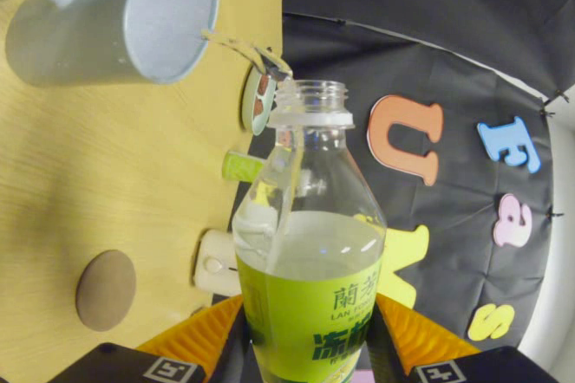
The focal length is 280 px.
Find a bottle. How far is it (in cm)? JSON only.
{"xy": [307, 221], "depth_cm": 9.4}
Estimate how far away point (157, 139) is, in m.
0.328
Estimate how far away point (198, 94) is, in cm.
41.1
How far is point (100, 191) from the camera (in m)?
0.226
